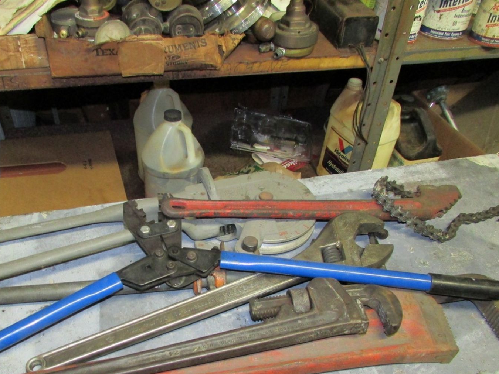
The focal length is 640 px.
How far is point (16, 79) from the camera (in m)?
1.247
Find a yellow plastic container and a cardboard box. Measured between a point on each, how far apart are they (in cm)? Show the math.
Yellow plastic container: pixel (346, 134), depth ≈ 159.4 cm
Cardboard box: pixel (134, 54), depth ≈ 125.1 cm
Offset across the image ≈ 49.1 cm
Depth offset = 159.4 − 125.1 = 34.3 cm
Distance = √(offset across the image² + depth offset²) = √(49.1² + 34.3²) = 59.9 cm
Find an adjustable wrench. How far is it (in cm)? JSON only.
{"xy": [267, 335], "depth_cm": 96.3}
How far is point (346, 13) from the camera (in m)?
1.353
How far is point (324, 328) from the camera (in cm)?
96.3
